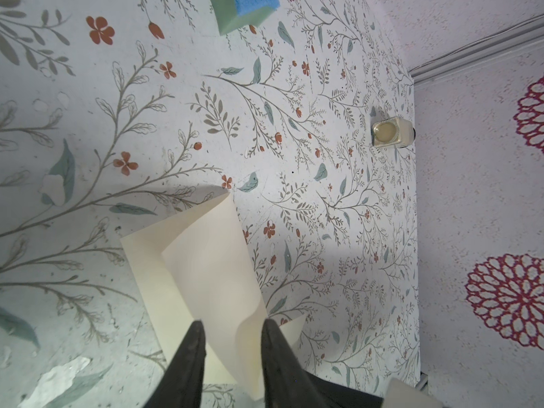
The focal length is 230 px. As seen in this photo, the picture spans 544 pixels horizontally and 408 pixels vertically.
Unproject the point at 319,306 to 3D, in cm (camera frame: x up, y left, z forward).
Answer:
(-11.9, -5.6, 29.9)

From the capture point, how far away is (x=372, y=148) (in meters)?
0.456

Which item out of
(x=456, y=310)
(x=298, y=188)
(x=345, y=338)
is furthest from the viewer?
(x=456, y=310)

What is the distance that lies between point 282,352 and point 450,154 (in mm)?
766

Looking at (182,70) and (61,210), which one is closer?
(61,210)

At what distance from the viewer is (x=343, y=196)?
0.359 m

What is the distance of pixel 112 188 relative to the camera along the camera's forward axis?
129 millimetres

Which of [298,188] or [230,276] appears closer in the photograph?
[230,276]

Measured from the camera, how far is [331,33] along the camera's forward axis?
1.180 feet

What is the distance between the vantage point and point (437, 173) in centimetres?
68.5

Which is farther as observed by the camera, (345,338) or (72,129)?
(345,338)

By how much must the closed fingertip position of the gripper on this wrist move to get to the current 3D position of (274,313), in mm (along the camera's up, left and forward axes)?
(-55, -18, 145)

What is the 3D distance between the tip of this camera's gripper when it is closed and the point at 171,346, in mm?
93

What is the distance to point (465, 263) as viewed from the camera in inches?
24.69

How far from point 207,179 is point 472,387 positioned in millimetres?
753

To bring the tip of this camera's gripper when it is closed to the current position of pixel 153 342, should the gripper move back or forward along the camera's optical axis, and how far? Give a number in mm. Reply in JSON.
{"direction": "forward", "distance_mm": 52}

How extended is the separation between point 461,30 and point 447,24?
4.2 cm

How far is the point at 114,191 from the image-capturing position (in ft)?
0.428

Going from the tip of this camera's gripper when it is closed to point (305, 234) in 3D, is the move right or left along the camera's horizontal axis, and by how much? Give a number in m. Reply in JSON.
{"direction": "right", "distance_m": 0.053}

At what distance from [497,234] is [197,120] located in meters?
0.712

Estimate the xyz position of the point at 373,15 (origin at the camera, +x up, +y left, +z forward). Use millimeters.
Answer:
(352, -197, 495)

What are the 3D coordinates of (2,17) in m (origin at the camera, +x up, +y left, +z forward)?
(0.090, 0.137, 0.094)

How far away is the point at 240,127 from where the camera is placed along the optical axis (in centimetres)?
21.3

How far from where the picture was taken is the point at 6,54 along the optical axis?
95mm

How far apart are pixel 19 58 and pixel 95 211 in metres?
0.084

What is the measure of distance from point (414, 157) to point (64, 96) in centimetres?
72.8

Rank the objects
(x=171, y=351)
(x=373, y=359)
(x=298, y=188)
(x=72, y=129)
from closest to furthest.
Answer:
(x=72, y=129), (x=171, y=351), (x=298, y=188), (x=373, y=359)
